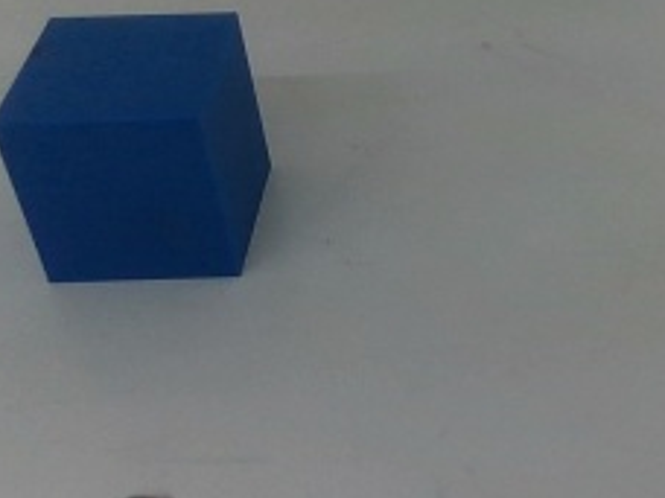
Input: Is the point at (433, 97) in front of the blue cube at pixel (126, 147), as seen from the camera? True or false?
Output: False
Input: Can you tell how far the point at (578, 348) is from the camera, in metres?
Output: Approx. 0.320 m
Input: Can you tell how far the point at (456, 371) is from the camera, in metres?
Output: Approx. 0.320 m
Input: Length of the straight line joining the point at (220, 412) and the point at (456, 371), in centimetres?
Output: Approx. 5.7 cm
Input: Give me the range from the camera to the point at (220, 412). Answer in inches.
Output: Approx. 12.7 in
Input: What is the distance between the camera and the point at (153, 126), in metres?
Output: Approx. 0.326 m
